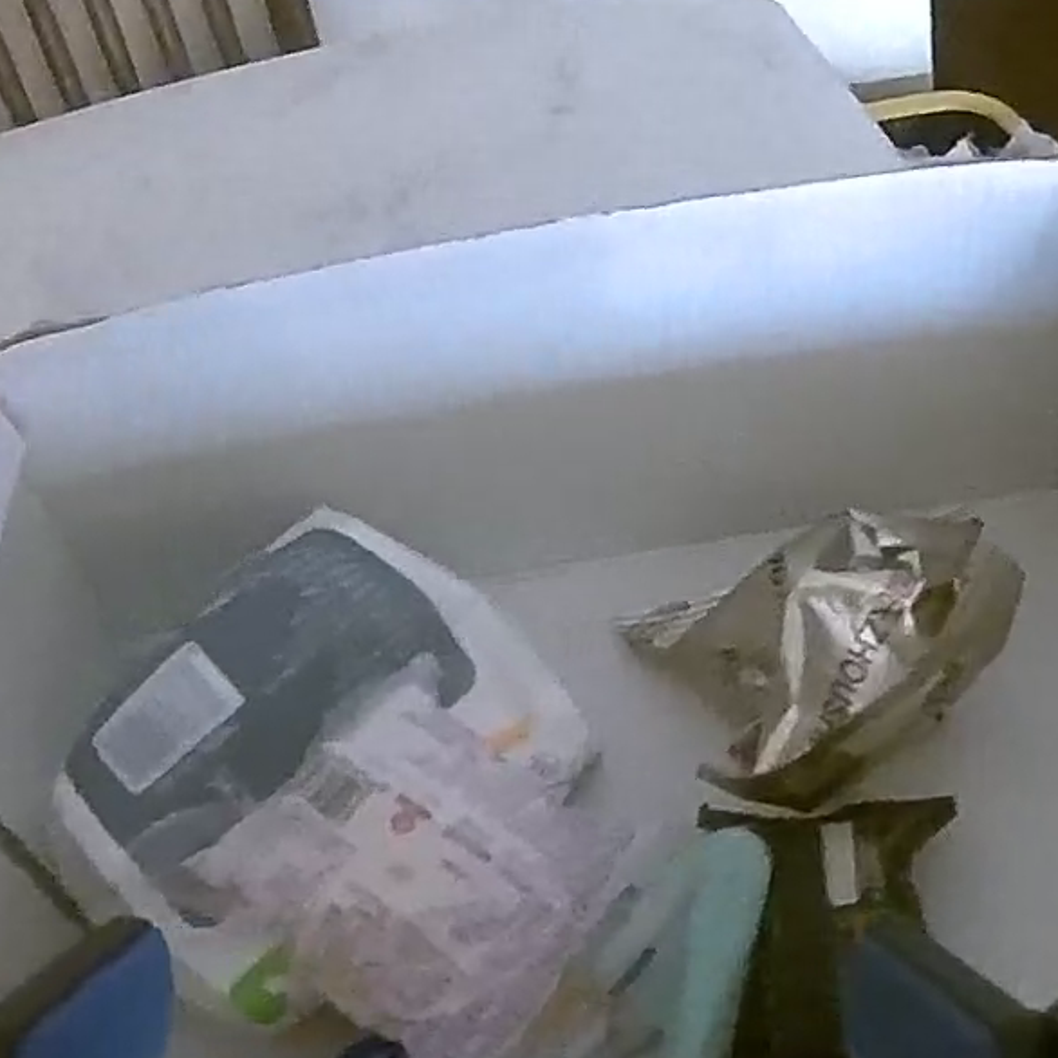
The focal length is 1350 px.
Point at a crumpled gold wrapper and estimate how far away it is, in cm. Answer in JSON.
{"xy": [835, 643], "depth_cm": 28.5}
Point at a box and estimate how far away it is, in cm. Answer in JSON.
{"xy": [544, 329], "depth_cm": 30.9}
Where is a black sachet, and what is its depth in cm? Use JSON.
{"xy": [835, 878], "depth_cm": 26.5}
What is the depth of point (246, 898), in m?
0.261
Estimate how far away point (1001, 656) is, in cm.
32.5
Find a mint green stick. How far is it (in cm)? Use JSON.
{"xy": [699, 1004], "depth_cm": 26.0}
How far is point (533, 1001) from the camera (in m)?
0.247
